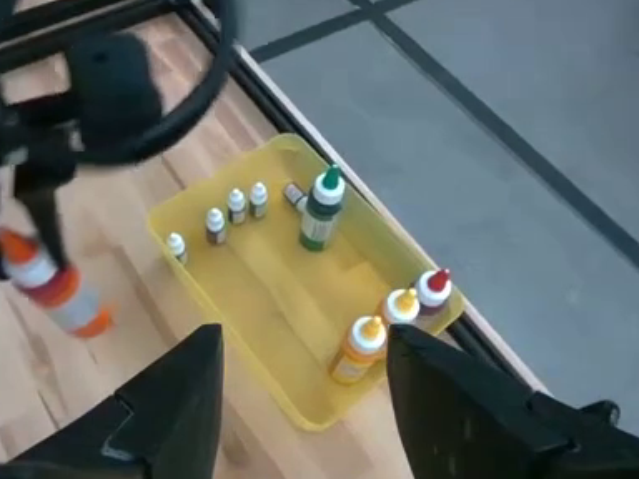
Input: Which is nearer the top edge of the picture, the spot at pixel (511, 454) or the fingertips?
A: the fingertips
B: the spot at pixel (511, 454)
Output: A
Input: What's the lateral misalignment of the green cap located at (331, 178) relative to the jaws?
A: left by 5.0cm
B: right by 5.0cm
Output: B
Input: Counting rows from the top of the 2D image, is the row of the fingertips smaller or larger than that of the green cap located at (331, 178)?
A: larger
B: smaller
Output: A
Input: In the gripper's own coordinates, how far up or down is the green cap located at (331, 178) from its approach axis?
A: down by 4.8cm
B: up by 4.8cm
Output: A
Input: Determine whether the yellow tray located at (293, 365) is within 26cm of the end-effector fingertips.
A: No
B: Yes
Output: A
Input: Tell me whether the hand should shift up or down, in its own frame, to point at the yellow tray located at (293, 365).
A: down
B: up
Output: A
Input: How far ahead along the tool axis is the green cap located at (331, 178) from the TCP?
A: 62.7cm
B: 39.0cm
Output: B
